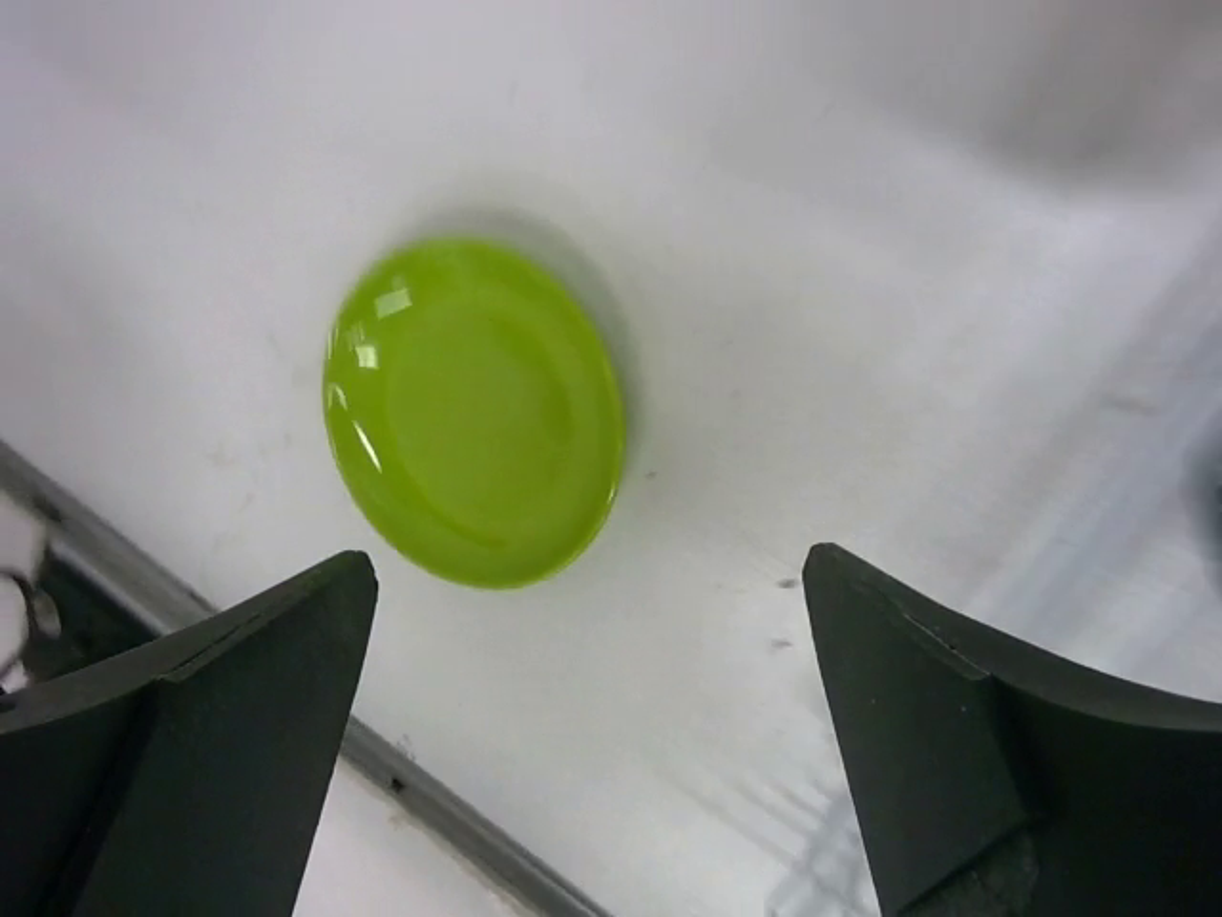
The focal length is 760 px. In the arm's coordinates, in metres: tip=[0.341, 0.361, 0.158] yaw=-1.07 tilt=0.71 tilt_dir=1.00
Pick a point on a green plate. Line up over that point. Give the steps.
Green plate: pixel (472, 405)
Going straight down, the gripper lands at: (754, 417)
Error right in the picture ≈ -0.118 m
Error up in the picture ≈ -0.001 m
Picture right, in the arm's axes = (cos(yaw), sin(yaw)) = (cos(-1.07), sin(-1.07)) = (0.480, -0.877)
Picture up, in the arm's axes = (-sin(yaw), cos(yaw)) = (0.877, 0.480)
Move = error right * picture right + error up * picture up = -0.118 * (0.480, -0.877) + (-0.001) * (0.877, 0.480) = (-0.058, 0.103) m
Goal = tip + move = (0.341, 0.361) + (-0.058, 0.103) = (0.283, 0.464) m
Distance to move = sqrt((-0.058)^2 + 0.103^2) = 0.118 m
Lined up to begin with (within 0.02 m)? 0.118 >= 0.02, so no
